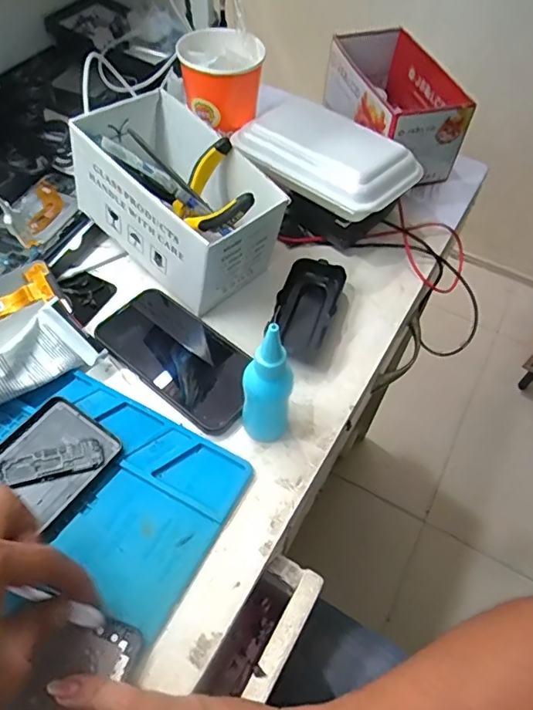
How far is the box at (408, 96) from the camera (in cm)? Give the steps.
Endpoints: (332, 38), (461, 146)
Physical size ≈ 19.6 cm
Size in pixels = √((461 - 332)² + (146 - 38)²) = 168 px
Focal length ≈ 520 px
Depth = focal length · physical size / size in pixels = 520 · 19.6 / 168 = 60.7 cm
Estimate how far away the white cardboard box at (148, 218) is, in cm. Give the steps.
Endpoints: (82, 114), (255, 278)
Physical size ≈ 22.0 cm
Size in pixels = √((255 - 82)² + (278 - 114)²) = 238 px
Depth = focal length · physical size / size in pixels = 520 · 22.0 / 238 = 48.1 cm
